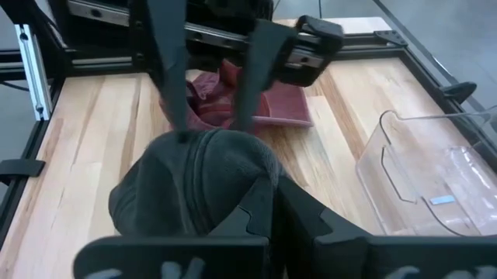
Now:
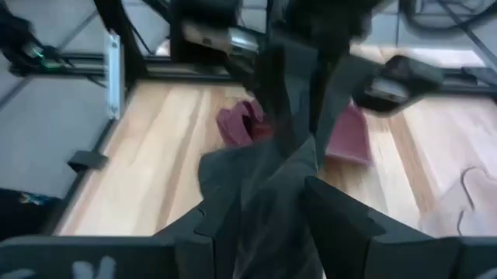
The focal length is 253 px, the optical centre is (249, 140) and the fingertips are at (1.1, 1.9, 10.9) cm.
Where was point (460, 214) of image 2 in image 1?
[382, 151]
